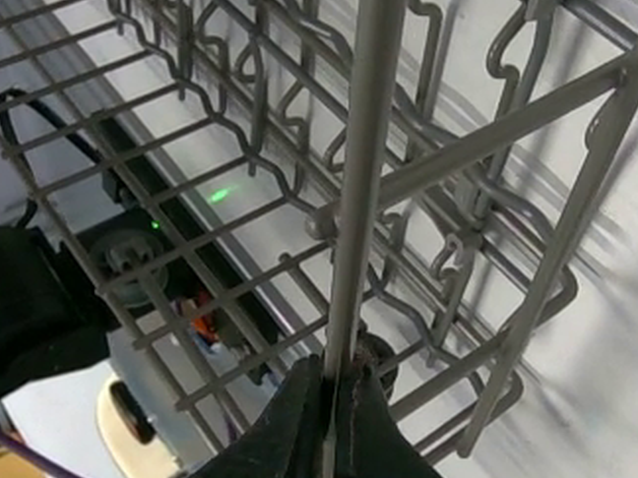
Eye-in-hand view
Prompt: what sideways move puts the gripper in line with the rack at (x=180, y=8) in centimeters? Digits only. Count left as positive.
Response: +7.5

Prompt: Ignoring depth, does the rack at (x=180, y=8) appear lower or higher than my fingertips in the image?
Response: higher

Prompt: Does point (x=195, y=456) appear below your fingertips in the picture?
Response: yes

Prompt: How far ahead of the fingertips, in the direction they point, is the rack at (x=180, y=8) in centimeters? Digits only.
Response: 21.7

